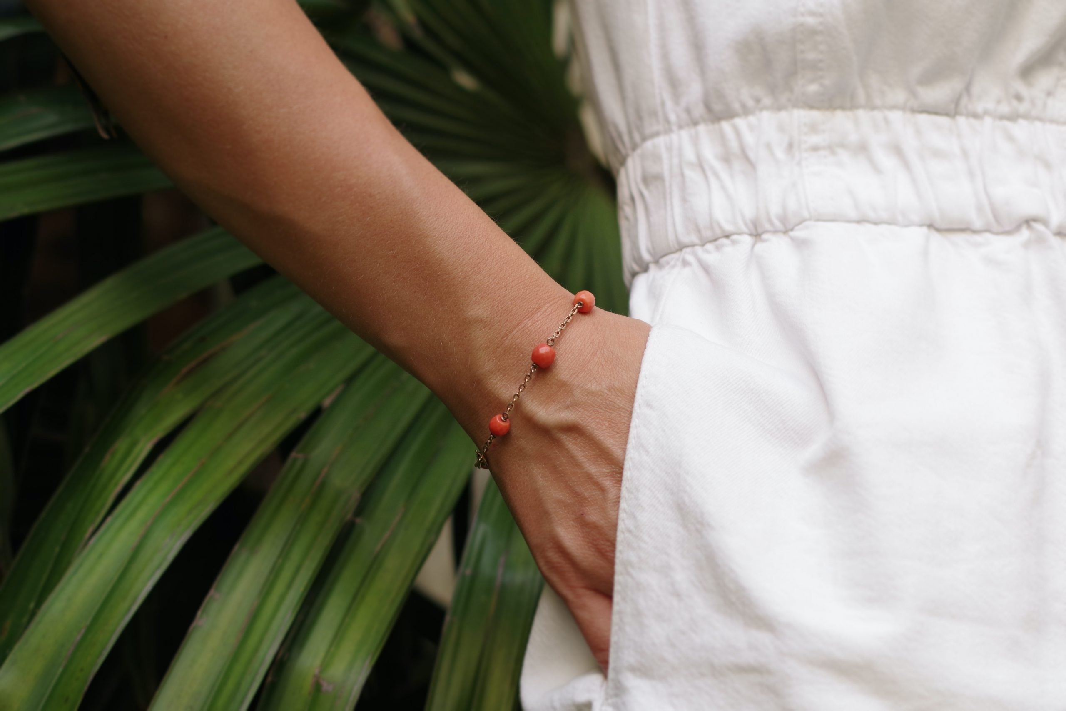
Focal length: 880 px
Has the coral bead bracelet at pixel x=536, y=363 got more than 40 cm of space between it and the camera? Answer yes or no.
No.
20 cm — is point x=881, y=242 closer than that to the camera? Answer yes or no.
No.
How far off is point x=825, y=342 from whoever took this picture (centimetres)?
24.0 cm.
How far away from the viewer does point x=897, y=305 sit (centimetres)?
24.2 cm.
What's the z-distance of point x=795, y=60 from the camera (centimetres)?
25.3 cm.
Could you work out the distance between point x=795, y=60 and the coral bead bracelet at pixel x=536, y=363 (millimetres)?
114 mm.
